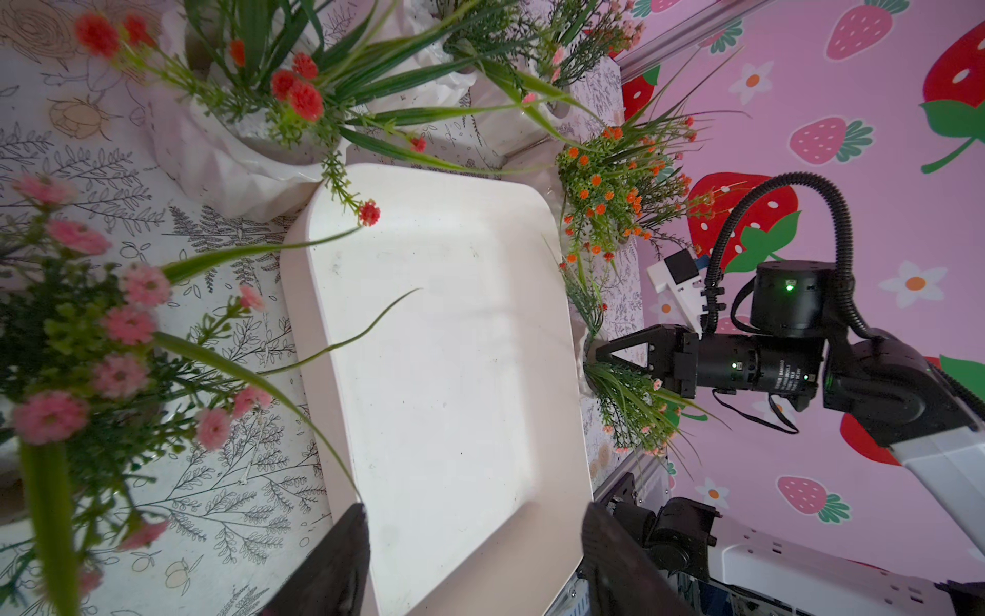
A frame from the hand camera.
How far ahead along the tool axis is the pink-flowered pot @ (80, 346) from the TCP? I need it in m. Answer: Close to 0.010 meters.
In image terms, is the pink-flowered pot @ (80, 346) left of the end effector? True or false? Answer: True
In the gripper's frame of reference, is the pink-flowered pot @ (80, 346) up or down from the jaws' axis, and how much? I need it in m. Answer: It's 0.045 meters up in the gripper's frame.
